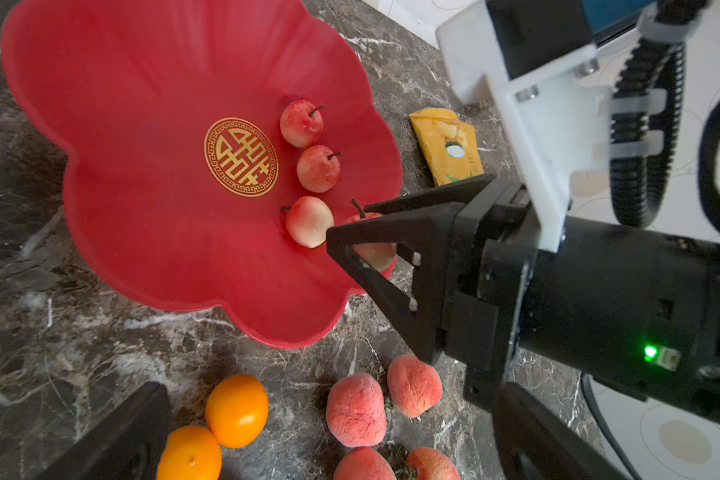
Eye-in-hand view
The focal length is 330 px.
If the robot kept only the right half of the image, would the part of the red fruit bowl located at (161, 57) still be visible?
A: no
B: yes
A
Which way should the camera turn, right or left, for the red fruit bowl located at (161, 57) to leave the frame before whatever is at the centre of the current view does?
A: left
B: right
B
